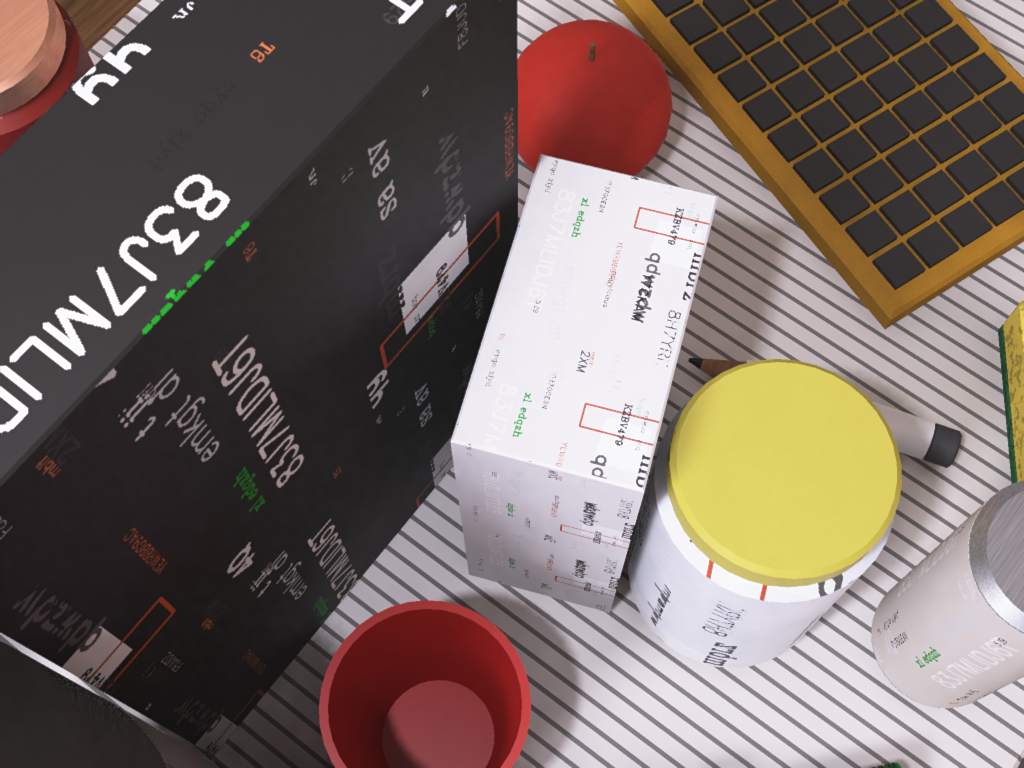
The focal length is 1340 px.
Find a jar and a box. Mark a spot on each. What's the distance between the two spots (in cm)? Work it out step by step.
Jar: pixel (761, 511), depth ≈ 41.4 cm
Box: pixel (576, 378), depth ≈ 40.6 cm
Gap in the image plane ≈ 7.0 cm
Depth gap = 41.4 − 40.6 = 0.8 cm
Straight-line distance = √(gap in the image plane² + depth gap²) = √(7.0² + 0.8²) = 7.0 cm
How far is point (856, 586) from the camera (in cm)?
54.6
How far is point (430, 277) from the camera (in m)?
0.406
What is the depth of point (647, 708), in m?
0.528
